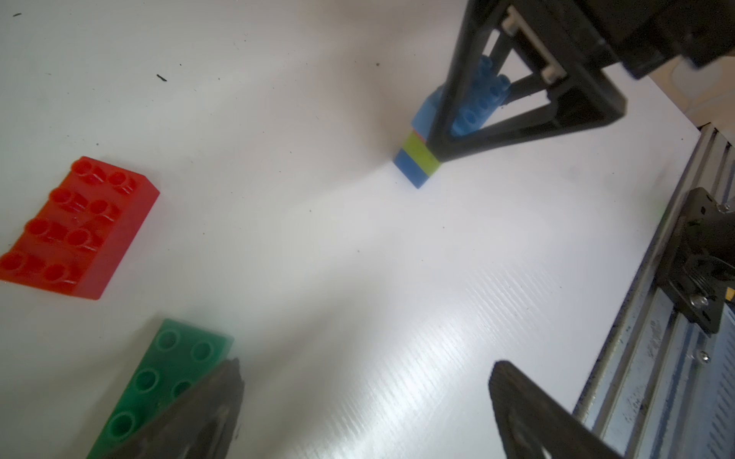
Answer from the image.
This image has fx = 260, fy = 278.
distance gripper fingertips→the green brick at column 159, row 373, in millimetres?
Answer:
Roughly 96 millimetres.
